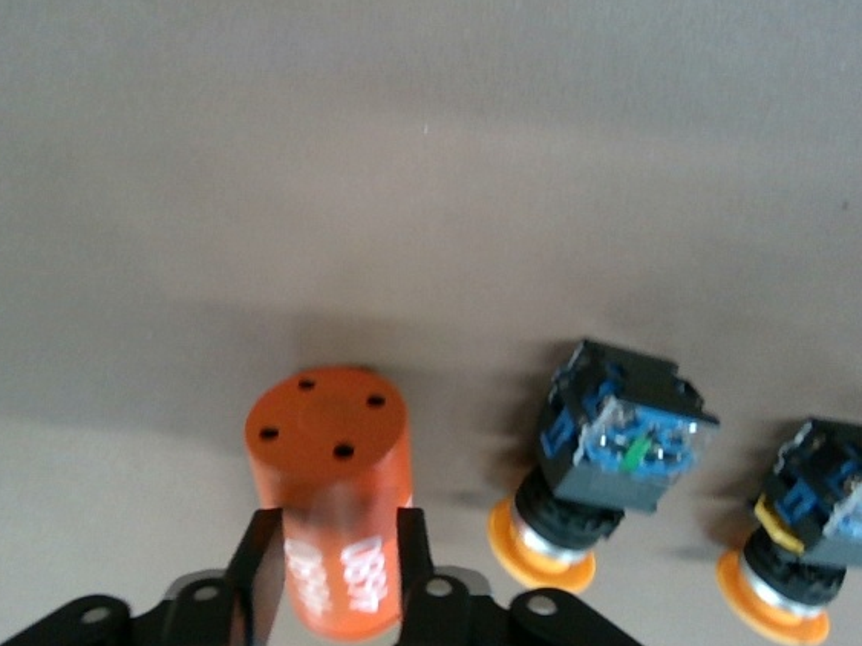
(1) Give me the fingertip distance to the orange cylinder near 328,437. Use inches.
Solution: 1.3 inches
